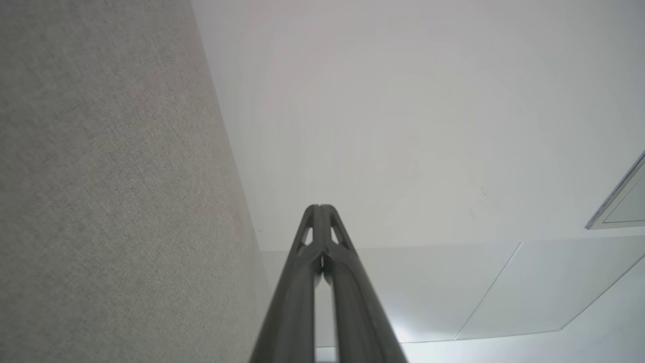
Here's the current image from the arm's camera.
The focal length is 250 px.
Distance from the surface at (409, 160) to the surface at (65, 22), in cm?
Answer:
61.0 centimeters.
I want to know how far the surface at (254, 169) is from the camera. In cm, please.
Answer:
64.9 centimeters.
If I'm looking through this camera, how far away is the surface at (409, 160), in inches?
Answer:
24.2 inches.
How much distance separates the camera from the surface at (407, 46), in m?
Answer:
0.465 meters.
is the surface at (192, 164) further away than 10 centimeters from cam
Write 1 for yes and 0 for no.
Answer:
1
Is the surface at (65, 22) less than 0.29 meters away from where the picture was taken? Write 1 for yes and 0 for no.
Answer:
1
